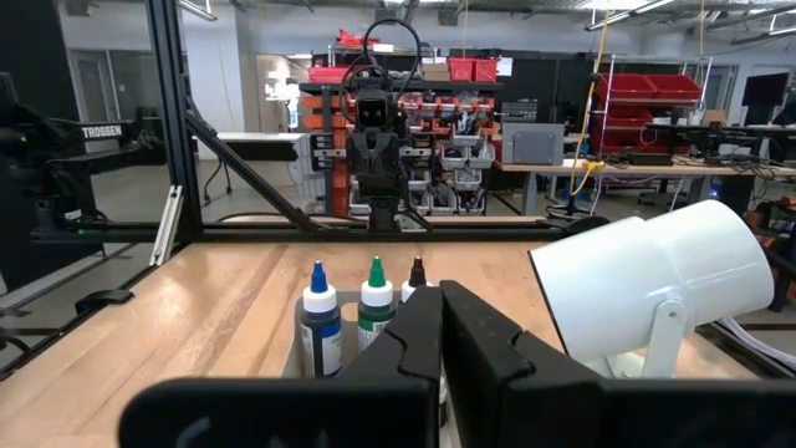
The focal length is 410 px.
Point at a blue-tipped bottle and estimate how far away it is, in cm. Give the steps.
Pixel: (321, 324)
Opposite edges: (301, 318), (340, 318)
Size in pixels = 340 − 301 = 39 px
Physical size ≈ 3.0 cm
Depth = focal length × physical size / size in pixels = 410 × 3.0 / 39 = 31.5 cm
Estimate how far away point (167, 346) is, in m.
0.430
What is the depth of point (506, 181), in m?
2.995
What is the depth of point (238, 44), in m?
4.535
